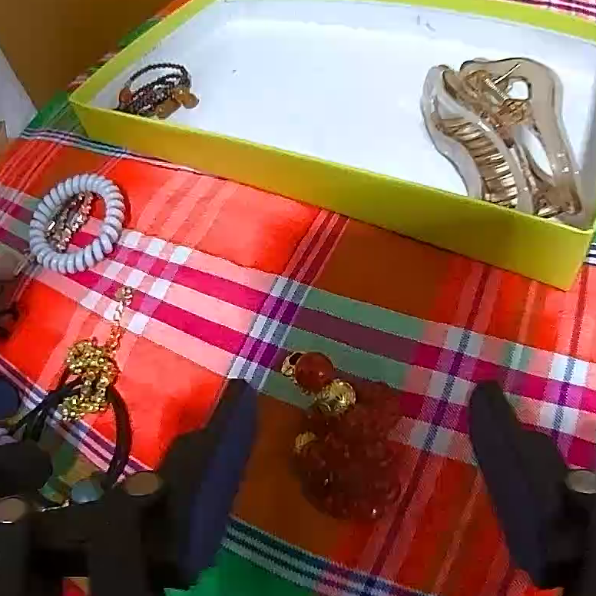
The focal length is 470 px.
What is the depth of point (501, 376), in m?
0.144
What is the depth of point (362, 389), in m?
0.148
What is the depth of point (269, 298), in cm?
17.1
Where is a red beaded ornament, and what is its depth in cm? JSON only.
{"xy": [351, 460], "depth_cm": 11.8}
